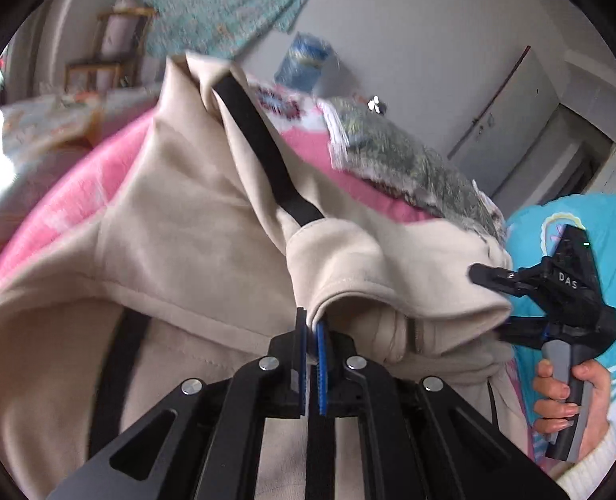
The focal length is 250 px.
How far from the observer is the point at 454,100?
1.376 meters

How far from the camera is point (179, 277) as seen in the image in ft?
0.371

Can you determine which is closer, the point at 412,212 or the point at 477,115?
the point at 412,212

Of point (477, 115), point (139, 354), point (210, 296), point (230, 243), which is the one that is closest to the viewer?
point (139, 354)

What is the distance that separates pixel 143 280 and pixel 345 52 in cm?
175.8

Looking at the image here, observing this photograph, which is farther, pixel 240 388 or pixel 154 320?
pixel 154 320

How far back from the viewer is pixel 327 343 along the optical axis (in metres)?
0.091

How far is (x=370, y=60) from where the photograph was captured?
49.24 inches

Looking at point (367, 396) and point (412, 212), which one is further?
point (412, 212)

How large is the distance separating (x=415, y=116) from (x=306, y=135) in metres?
1.656

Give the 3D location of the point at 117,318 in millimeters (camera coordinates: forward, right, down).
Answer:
(91, -94, 33)

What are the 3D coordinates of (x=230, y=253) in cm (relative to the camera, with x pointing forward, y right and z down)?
(13.9, -4.5, 0.2)

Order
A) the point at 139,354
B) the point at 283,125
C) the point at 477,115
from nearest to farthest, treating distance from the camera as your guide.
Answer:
the point at 139,354 < the point at 283,125 < the point at 477,115

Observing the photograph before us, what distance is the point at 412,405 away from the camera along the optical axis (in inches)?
2.48

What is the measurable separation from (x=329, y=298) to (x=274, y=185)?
0.080 metres

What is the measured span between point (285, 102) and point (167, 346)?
1.468ft

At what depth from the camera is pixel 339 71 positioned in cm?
132.1

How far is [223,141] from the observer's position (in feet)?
0.517

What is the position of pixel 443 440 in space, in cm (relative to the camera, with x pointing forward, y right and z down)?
(4.3, 3.6, 5.0)

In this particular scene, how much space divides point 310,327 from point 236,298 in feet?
0.150

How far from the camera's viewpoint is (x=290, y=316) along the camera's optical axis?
0.459 ft

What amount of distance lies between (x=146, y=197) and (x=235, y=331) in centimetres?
9.5

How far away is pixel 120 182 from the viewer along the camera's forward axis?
0.468 feet
